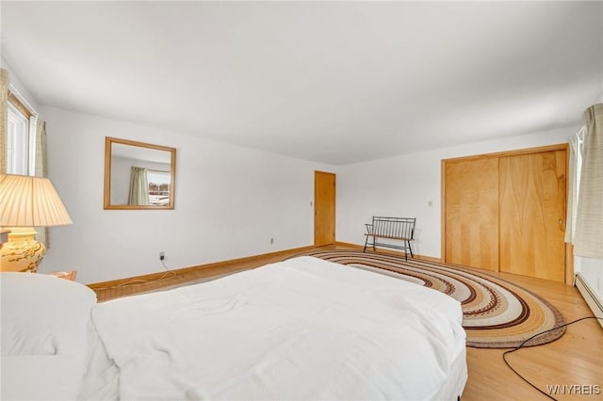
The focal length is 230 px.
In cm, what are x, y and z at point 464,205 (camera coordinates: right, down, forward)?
(291, 9, 403)

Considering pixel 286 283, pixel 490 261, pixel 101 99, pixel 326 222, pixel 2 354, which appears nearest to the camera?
pixel 2 354

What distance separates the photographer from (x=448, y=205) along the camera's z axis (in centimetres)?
420

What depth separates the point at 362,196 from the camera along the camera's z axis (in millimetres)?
5523

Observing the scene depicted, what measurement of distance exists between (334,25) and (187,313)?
1.82m

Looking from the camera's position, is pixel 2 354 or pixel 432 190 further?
pixel 432 190

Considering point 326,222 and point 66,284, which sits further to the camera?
point 326,222

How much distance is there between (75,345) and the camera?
2.63ft

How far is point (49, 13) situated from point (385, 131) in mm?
3342

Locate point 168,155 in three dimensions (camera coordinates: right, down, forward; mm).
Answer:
(-1993, -669, 3383)

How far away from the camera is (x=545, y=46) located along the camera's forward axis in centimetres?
155

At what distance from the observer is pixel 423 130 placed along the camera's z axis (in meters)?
3.24

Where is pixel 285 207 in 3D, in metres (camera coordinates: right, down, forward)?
(-0.34, 0.16, 5.01)

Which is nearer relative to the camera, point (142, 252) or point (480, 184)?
point (142, 252)

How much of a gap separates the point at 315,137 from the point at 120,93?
8.08 feet

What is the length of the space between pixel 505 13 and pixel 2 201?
306 centimetres

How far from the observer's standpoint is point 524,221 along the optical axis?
3477 mm

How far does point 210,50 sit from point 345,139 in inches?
99.6

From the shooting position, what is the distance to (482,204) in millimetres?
3854

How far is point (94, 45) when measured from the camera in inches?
61.8

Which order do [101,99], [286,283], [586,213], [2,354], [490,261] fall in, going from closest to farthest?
[2,354], [286,283], [586,213], [101,99], [490,261]

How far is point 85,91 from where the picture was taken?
7.31 ft

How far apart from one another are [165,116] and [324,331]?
3.06 m
